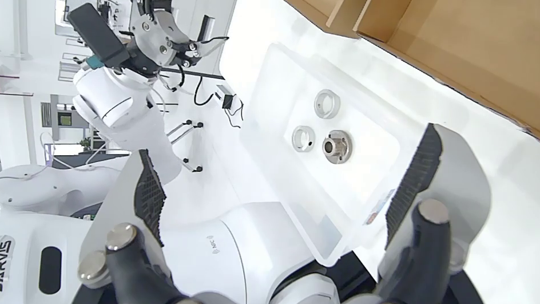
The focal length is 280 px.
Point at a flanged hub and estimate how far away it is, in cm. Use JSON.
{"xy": [337, 144], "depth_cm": 43.1}
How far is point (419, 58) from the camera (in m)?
0.35
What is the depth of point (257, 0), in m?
0.67
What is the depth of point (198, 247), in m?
0.46
